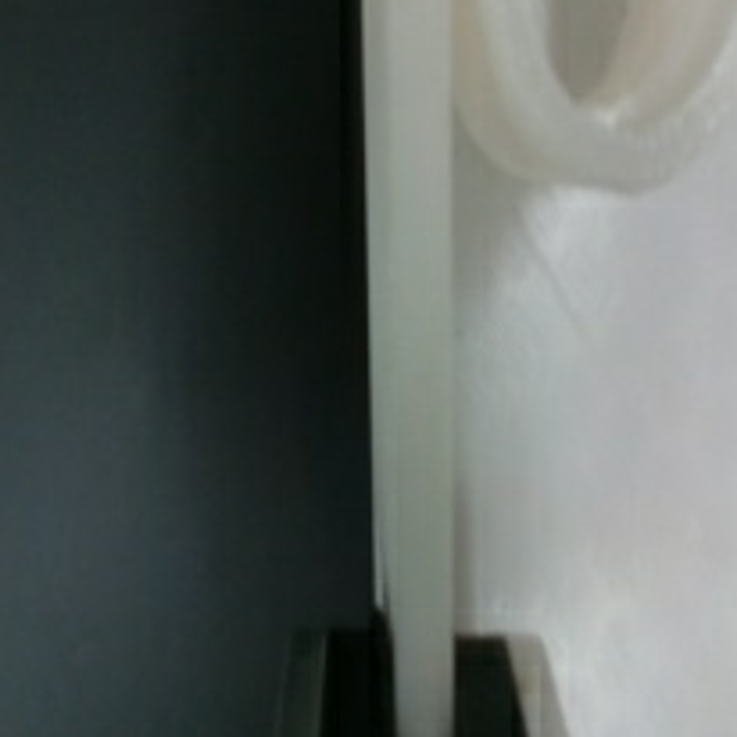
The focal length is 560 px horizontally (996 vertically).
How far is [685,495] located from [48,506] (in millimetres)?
133

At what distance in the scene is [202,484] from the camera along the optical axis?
119 millimetres

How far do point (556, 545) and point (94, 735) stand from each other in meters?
0.104

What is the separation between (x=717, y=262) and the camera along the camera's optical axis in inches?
4.32

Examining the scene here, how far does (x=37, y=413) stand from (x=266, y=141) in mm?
58

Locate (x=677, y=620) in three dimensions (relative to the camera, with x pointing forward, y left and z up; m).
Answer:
(0.119, -0.065, -0.030)

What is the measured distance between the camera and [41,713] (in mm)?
127

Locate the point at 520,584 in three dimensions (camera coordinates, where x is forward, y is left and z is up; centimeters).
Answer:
(11.9, -3.2, -2.6)

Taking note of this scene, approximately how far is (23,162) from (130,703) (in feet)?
0.222

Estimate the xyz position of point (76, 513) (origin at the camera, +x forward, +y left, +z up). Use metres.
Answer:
(0.121, 0.062, -0.017)

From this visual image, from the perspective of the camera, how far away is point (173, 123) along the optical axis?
0.363 ft

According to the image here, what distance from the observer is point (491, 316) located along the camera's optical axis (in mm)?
113

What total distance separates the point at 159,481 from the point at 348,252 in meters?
0.048

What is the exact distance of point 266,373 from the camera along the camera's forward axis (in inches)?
4.54

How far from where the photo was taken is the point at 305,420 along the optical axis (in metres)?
0.116

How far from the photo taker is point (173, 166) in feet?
0.366

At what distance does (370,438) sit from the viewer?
0.116 m

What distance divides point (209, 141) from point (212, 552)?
0.048 meters
